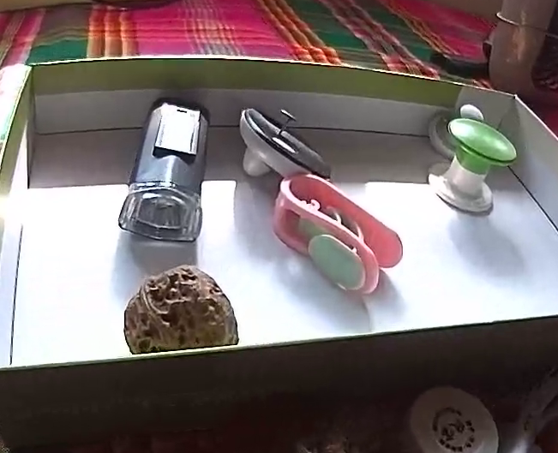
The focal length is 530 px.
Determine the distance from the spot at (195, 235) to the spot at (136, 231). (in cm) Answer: Around 2.0 cm, point to point.
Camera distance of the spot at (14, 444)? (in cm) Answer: Maybe 11.4 cm.
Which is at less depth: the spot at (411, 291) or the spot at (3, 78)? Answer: Pretty sure it's the spot at (411, 291).
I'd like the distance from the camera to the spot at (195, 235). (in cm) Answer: About 17.7 cm.
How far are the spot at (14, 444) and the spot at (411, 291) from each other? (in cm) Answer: About 13.8 cm apart.
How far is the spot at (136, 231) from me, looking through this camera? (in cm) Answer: I'd say 17.6 cm.
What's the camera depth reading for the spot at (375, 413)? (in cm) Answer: It's roughly 14.0 cm from the lens.
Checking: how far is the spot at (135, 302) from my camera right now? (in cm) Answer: Approximately 12.9 cm.
